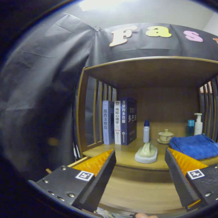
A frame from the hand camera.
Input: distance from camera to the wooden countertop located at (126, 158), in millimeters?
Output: It's roughly 317 millimeters from the lens.
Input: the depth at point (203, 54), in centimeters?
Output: Roughly 37.4 centimeters from the viewpoint.
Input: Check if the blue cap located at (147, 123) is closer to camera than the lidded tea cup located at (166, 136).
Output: no
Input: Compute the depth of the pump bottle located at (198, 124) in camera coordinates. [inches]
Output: I'd estimate 13.2 inches.
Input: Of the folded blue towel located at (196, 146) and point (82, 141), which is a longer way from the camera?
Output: Point (82, 141), it's more distant.
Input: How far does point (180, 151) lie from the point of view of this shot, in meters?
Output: Approximately 0.234 meters.
